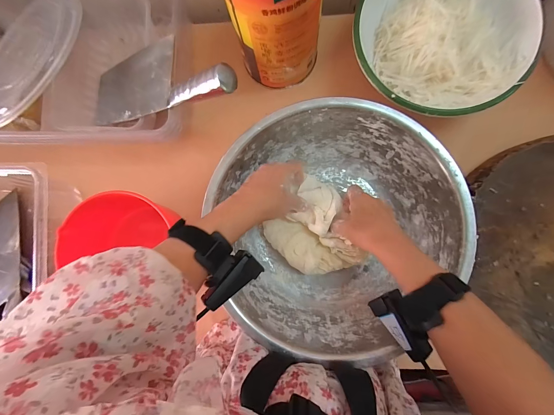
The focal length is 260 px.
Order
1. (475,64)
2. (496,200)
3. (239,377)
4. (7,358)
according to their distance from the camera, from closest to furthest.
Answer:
(7,358) → (239,377) → (475,64) → (496,200)

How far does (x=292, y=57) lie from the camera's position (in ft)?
1.252

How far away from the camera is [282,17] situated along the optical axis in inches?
11.98

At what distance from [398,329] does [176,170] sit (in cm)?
42.8

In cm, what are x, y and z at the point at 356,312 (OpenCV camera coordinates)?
(12.3, 16.3, 40.8)

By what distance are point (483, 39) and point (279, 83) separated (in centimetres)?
28.6

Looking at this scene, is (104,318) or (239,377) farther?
(239,377)

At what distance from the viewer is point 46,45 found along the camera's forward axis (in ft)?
1.222

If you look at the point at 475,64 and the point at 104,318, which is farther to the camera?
the point at 475,64

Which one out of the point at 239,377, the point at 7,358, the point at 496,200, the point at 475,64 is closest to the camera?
the point at 7,358

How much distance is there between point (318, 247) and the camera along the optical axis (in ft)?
1.351

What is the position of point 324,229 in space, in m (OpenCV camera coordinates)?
(0.069, 0.032, 0.385)

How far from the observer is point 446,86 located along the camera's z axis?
1.210 feet

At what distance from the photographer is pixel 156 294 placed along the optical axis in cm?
21.4

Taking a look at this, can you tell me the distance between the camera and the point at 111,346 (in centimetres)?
20.0

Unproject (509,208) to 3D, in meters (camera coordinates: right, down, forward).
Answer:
(0.344, 0.001, 0.392)

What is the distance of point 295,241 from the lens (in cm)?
40.5

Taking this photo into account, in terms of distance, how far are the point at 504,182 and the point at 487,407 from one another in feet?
1.040

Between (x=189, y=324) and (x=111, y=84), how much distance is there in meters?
0.428

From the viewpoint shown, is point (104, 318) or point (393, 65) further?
point (393, 65)

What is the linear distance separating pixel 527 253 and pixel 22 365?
0.568 metres

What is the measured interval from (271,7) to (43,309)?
354mm

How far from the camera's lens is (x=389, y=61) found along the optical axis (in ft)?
1.242
